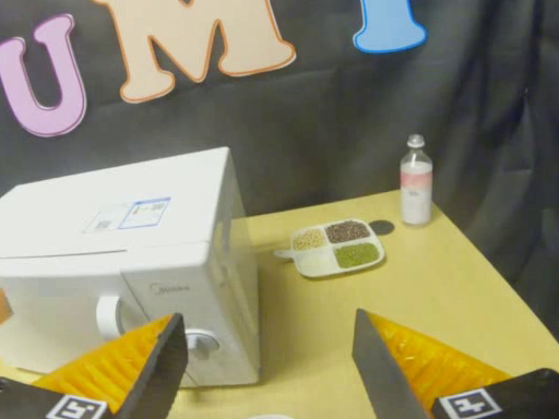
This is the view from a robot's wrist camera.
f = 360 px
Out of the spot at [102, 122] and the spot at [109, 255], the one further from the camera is the spot at [102, 122].
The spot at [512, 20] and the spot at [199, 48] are 686 millimetres apart.
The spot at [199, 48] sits 575 millimetres from the camera.
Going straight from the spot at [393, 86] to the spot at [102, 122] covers 615 millimetres.
